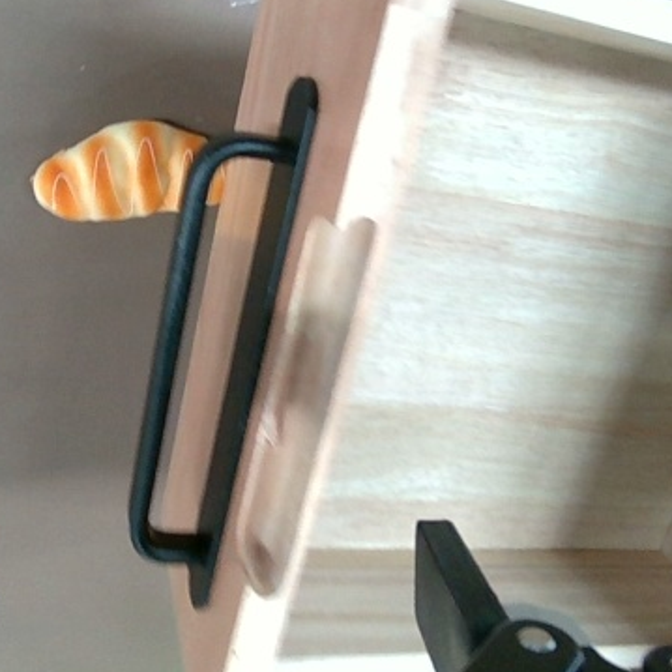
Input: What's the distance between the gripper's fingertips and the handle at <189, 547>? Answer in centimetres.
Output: about 12.7 centimeters
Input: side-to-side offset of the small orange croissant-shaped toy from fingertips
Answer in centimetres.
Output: left: 6.7 centimeters
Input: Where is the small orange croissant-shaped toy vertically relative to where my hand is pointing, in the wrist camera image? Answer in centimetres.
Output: up: 6.1 centimeters
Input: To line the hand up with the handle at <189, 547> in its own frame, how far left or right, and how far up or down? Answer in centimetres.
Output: left: 1.1 centimeters and down: 7.3 centimeters
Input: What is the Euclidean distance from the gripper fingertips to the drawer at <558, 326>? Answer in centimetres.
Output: about 25.1 centimeters
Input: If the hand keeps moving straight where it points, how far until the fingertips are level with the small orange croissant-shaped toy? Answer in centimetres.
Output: about 31.0 centimeters
